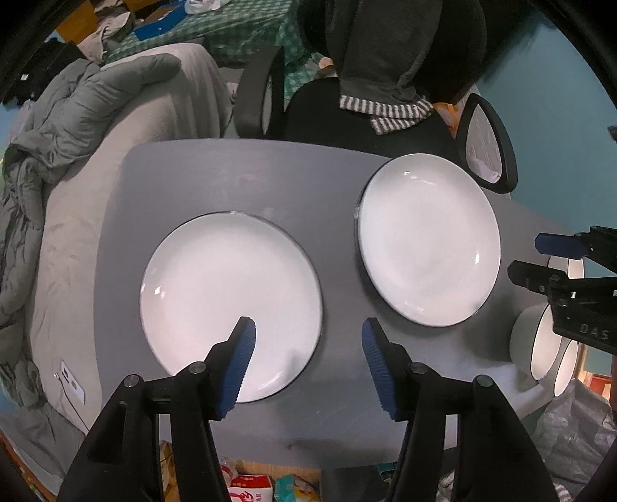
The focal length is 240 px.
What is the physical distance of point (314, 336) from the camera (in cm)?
19.4

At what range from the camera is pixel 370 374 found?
8.78 inches

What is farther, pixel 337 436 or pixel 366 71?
pixel 366 71

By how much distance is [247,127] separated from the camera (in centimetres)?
32.4

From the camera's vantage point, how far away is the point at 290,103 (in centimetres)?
48.8

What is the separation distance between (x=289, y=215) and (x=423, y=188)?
0.144 metres

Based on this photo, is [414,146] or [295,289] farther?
[414,146]

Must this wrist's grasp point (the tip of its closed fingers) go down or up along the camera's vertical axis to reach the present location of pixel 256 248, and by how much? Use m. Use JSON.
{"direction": "up", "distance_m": 0.046}

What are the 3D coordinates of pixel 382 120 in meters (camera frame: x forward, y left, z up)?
(0.482, -0.191, 0.342)

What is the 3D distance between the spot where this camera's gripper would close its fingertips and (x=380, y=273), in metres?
0.097

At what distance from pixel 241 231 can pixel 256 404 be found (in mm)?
178

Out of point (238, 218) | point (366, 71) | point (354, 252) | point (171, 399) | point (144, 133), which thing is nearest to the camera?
point (171, 399)

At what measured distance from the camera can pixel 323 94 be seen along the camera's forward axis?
1.616 ft

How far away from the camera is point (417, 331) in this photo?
0.230 metres

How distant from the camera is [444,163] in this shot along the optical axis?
0.200 metres

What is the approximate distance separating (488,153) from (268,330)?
0.987m

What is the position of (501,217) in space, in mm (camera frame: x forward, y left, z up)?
(251, -288, 63)

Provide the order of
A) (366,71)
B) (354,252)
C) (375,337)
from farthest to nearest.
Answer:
(366,71) > (354,252) > (375,337)

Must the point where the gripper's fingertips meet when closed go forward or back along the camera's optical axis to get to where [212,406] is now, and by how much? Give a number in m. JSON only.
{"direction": "back", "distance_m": 0.069}

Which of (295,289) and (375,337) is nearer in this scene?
(375,337)

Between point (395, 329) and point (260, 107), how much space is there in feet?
1.211

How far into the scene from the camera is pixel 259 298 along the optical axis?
219 mm

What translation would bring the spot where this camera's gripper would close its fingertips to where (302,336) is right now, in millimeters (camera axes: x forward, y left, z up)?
(71, 1, -32)

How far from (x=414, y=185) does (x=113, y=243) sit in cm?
34.9

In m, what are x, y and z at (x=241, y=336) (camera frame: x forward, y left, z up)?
(0.097, 0.027, -0.033)

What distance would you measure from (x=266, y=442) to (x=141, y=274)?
235 mm

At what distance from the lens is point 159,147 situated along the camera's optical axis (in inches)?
9.20
